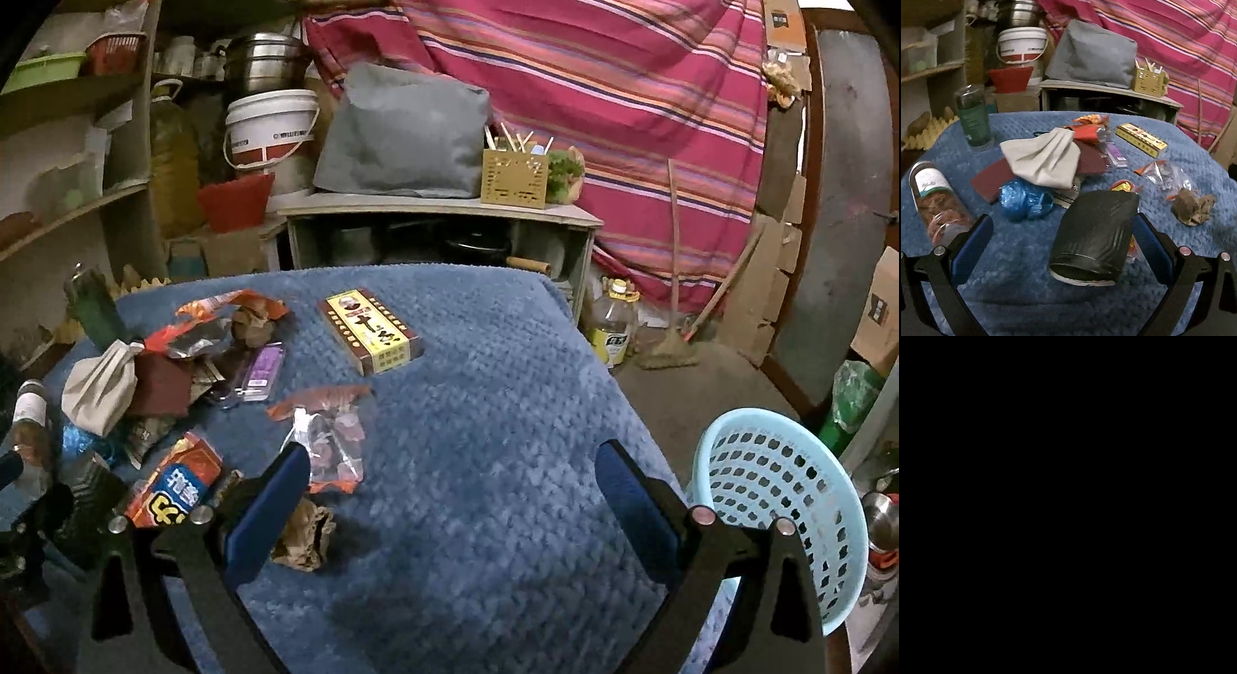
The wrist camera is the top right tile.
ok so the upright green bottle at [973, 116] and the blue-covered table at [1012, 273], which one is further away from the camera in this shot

the upright green bottle

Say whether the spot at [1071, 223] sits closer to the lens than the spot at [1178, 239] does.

yes

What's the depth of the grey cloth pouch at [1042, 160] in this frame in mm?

around 173 millimetres

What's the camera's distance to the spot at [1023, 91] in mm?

around 732 millimetres

